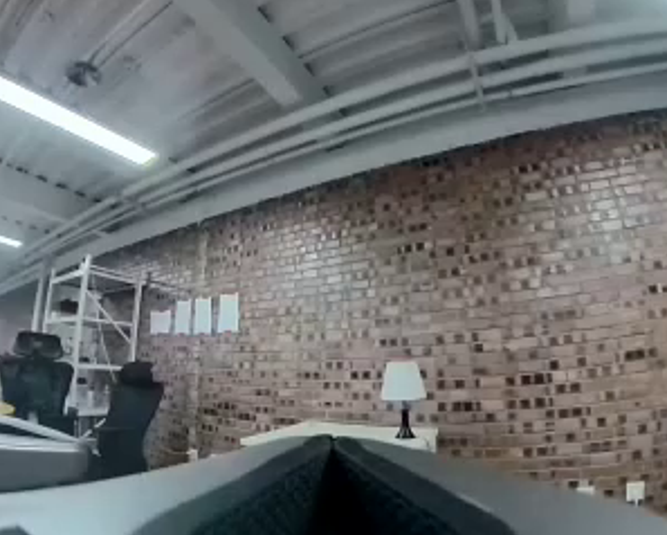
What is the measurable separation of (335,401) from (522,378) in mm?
999

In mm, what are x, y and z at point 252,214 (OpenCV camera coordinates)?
(-602, -392, 2456)

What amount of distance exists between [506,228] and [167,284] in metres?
2.61

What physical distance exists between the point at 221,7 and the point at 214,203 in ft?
5.41

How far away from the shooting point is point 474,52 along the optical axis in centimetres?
136.5

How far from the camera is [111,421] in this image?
1.81 metres

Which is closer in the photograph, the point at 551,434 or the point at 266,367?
the point at 551,434

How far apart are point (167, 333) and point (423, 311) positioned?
2066 mm

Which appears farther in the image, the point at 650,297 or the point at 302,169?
the point at 302,169

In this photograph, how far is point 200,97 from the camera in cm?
205.8

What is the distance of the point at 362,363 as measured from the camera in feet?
6.01

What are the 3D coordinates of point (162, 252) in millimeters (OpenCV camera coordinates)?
(-1550, -129, 2885)

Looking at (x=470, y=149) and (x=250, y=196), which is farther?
(x=250, y=196)

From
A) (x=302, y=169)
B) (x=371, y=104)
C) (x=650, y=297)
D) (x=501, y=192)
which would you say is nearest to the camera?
(x=650, y=297)

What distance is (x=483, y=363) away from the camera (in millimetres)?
1549

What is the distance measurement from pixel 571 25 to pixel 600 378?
1.68 metres

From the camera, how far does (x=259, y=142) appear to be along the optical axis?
7.503ft

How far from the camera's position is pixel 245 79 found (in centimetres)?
193.8

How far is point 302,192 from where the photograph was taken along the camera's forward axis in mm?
2293

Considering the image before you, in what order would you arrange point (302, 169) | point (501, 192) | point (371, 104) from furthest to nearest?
point (302, 169) > point (371, 104) > point (501, 192)

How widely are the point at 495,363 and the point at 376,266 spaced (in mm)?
825

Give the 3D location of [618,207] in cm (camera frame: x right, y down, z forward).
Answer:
(142.8, -29.4, 137.6)

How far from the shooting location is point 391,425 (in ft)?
5.50
